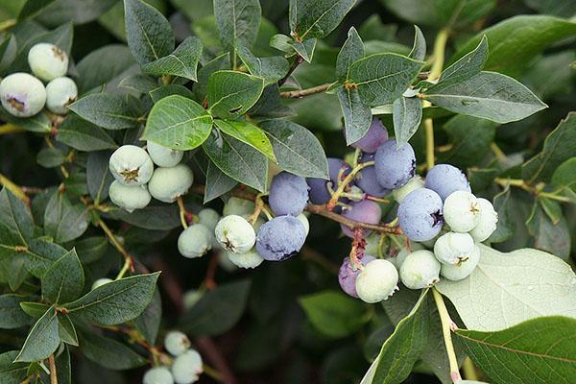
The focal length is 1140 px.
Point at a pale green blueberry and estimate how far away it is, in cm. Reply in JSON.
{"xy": [170, 182], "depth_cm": 32.2}
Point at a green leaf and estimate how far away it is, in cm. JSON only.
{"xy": [487, 98], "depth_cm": 31.6}
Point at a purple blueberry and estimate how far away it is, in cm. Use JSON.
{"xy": [420, 214], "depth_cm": 30.8}
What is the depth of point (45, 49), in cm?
35.1
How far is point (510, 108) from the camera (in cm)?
31.4
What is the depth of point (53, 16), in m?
0.40
